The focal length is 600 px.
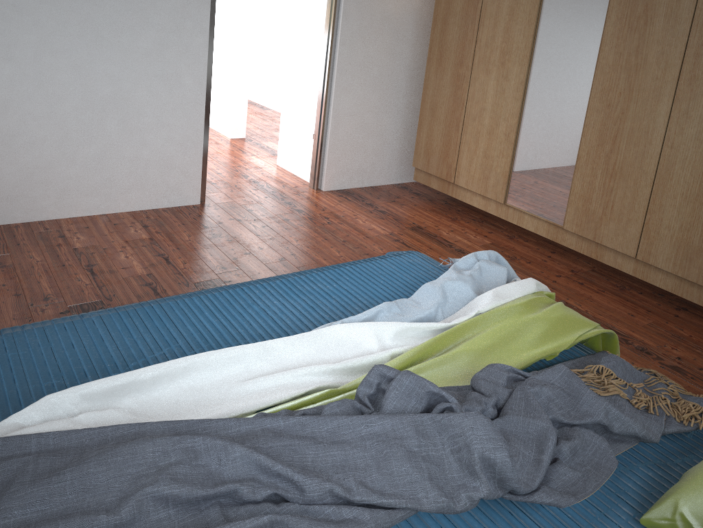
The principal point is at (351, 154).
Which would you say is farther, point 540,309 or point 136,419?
point 540,309

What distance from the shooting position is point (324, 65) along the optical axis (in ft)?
13.8

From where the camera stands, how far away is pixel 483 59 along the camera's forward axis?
3.84 meters

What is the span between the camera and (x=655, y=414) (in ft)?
5.20

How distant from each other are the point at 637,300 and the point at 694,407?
1610 millimetres

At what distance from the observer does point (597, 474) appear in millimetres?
1328

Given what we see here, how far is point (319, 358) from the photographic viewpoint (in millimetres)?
1704

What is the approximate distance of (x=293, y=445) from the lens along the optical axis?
1213 millimetres

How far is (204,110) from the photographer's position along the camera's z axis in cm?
367

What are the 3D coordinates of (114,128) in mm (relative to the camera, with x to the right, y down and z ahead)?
(-1339, -148, 3390)

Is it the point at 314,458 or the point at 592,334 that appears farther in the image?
the point at 592,334

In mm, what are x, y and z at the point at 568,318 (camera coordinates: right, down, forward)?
(722, 544, 1998)

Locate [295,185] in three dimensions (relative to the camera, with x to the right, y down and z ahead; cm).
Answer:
(-41, 22, 444)

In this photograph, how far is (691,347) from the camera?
2709 millimetres

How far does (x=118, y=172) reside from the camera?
11.4 feet

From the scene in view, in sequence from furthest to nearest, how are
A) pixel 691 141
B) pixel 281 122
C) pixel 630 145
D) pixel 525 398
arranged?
pixel 281 122 → pixel 630 145 → pixel 691 141 → pixel 525 398

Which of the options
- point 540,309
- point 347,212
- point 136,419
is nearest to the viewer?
point 136,419

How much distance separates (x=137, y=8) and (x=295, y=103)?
62.8 inches

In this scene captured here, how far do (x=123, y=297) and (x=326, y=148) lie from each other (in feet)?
6.62

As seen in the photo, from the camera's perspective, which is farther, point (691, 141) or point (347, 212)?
point (347, 212)

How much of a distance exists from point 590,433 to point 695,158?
73.4 inches

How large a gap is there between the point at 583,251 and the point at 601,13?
4.30ft

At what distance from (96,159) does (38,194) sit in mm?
347
